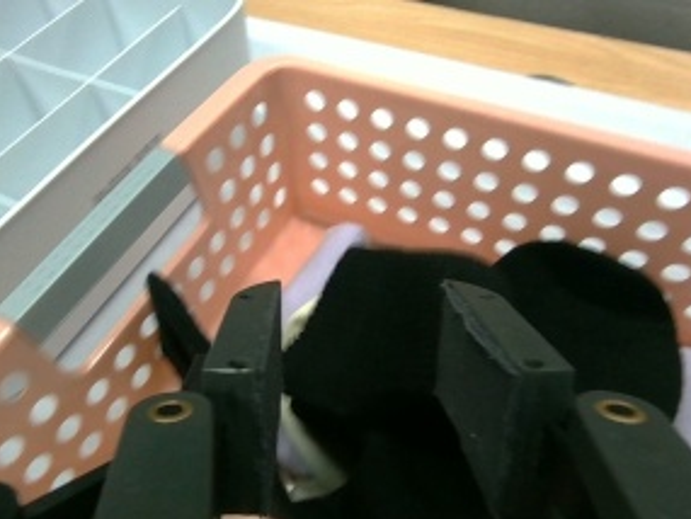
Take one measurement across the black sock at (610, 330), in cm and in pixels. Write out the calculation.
True size ≈ 7.1 cm
Endpoints: (547, 244), (673, 415)
Size in pixels = √((673 - 547)² + (415 - 244)²) = 212 px
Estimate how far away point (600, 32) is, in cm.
135.3
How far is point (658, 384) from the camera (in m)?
0.179
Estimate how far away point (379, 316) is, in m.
0.165
